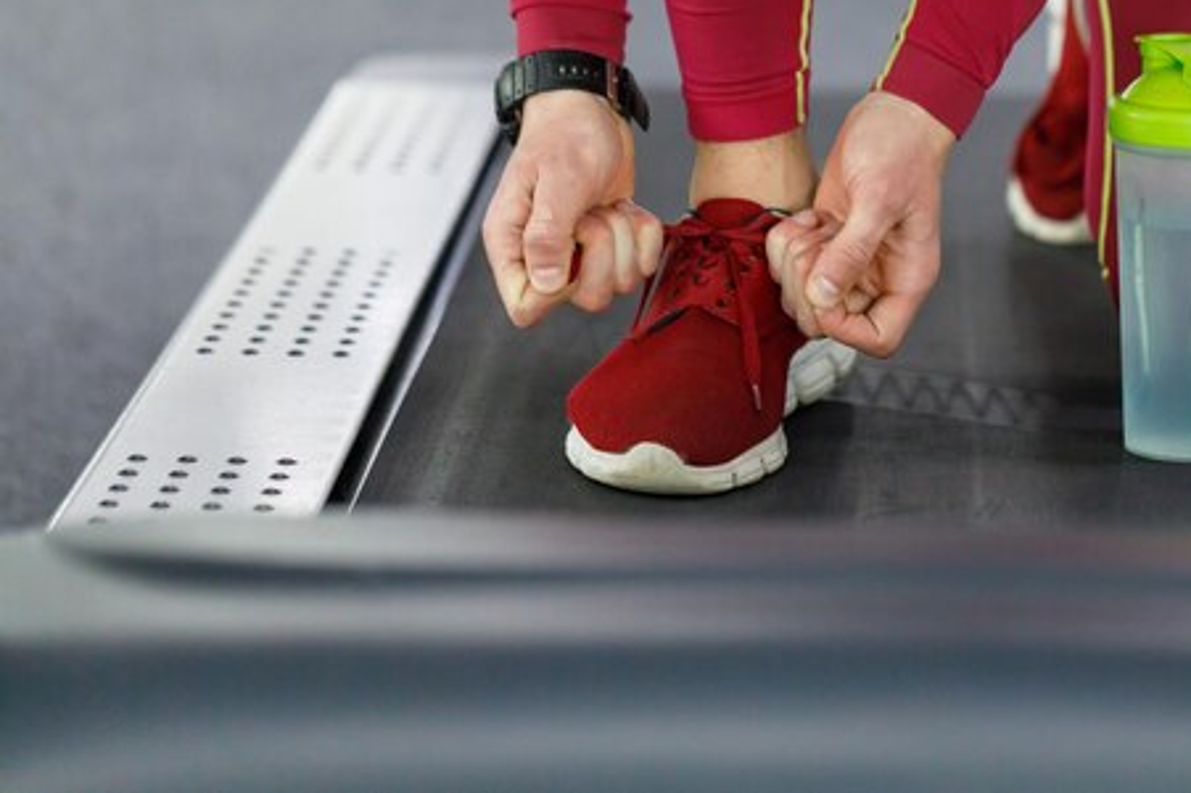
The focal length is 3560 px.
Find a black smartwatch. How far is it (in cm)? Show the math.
Location: (566, 77)
Opposite edges: (495, 85), (640, 91)
Span in pixels = √((640 − 495)² + (91 − 85)²) = 145 px
Physical span ≈ 7.4 cm
Distance = focal length × physical span / span in pixels = 3560 × 7.4 / 145 = 181.7 cm
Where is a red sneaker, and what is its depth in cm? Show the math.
Location: (701, 368)
Opposite edges: (637, 490), (777, 218)
Span in pixels = √((777 − 637)² + (490 − 218)²) = 306 px
Physical span ≈ 15.7 cm
Distance = focal length × physical span / span in pixels = 3560 × 15.7 / 306 = 182.7 cm
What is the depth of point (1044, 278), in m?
2.177
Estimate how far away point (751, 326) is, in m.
1.827
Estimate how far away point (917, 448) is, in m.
1.890
